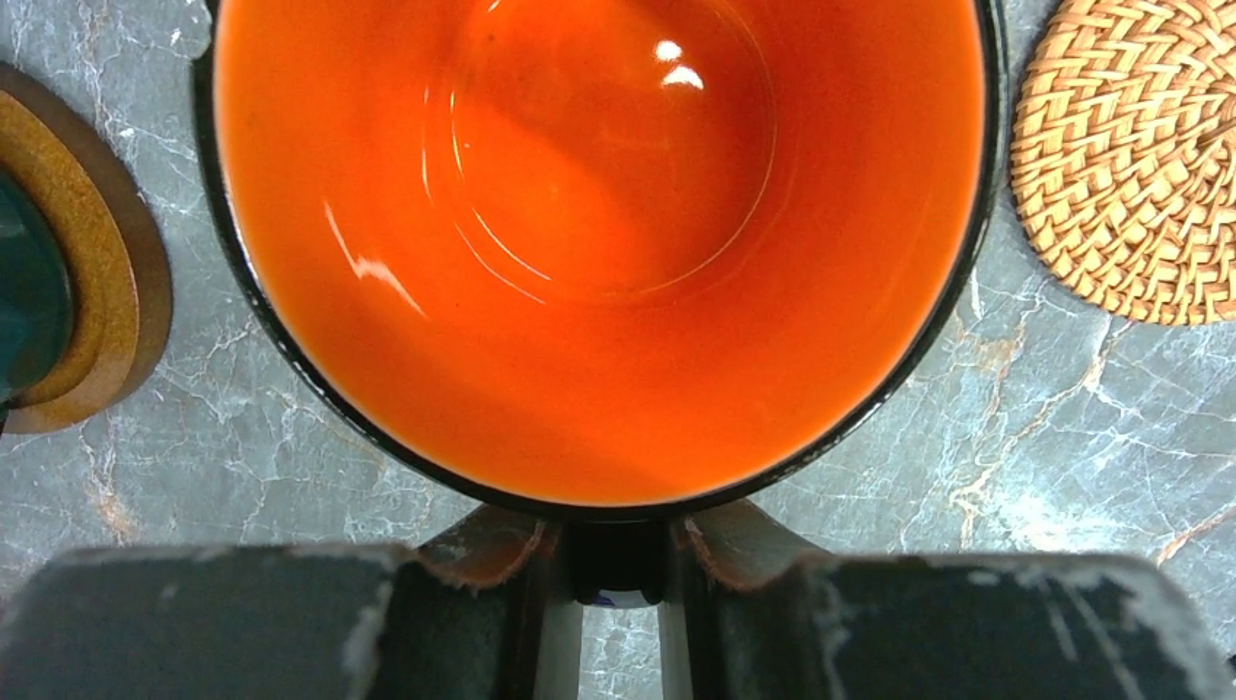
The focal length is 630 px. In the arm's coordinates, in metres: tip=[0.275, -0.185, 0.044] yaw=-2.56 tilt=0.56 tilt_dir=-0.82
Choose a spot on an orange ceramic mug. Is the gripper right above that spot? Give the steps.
Orange ceramic mug: pixel (598, 248)
Going straight down, the gripper lands at: (619, 430)
Error right in the picture ≈ -0.006 m
Error up in the picture ≈ 0.040 m
Picture right, in the arm's axes = (cos(yaw), sin(yaw)) = (cos(-2.56), sin(-2.56)) = (-0.836, -0.549)
Picture up, in the arm's axes = (-sin(yaw), cos(yaw)) = (0.549, -0.836)
Move = error right × picture right + error up × picture up = -0.006 × (-0.836, -0.549) + 0.040 × (0.549, -0.836) = (0.027, -0.030) m
New position = tip + move = (0.275, -0.185) + (0.027, -0.030) = (0.302, -0.215) m
Length of the move = √(0.027² + (-0.030)²) = 0.040 m
Lined up (within 0.02 m)? 0.040 ≥ 0.02, so no
